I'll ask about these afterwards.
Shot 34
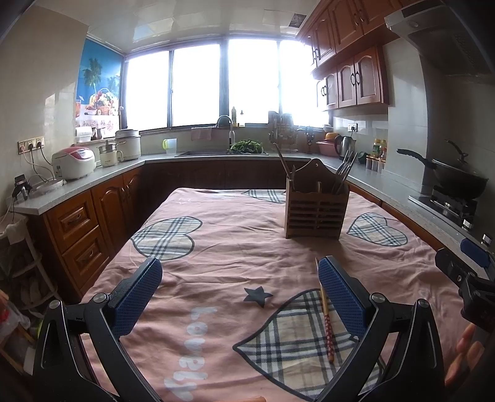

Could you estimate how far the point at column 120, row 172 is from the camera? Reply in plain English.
117.0 centimetres, roughly.
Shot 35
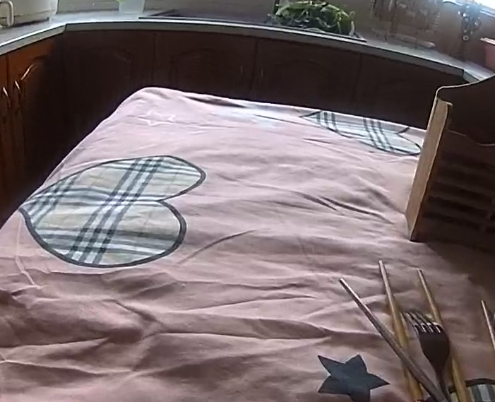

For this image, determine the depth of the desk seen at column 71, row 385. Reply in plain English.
Close to 22.7 centimetres.
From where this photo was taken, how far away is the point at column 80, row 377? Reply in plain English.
Around 23.2 centimetres.
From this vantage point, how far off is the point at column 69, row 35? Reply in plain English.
About 143.0 centimetres.
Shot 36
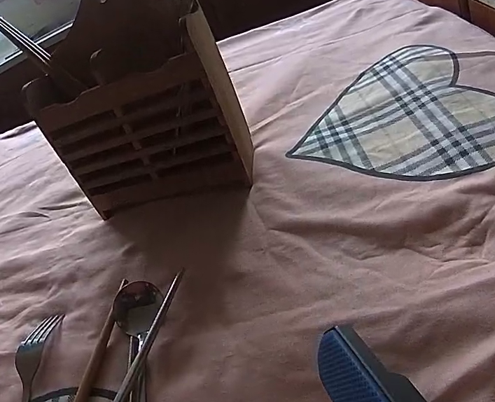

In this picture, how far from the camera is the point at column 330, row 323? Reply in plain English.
Looks like 21.5 centimetres.
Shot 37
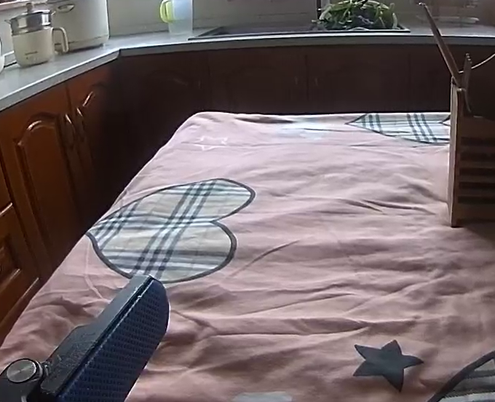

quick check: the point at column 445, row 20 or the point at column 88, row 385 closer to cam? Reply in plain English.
The point at column 88, row 385 is closest.
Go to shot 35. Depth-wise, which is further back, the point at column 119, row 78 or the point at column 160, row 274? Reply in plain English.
The point at column 119, row 78 is the more distant one.
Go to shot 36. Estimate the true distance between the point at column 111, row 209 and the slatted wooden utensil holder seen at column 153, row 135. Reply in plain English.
Roughly 8.9 centimetres.
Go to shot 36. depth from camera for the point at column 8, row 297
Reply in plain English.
Maybe 32.1 centimetres.
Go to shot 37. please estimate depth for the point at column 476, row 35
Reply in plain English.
Close to 133.3 centimetres.
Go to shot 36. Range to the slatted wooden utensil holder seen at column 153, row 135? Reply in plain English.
Approximately 31.9 centimetres.
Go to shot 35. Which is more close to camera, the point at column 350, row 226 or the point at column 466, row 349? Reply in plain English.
That would be the point at column 466, row 349.
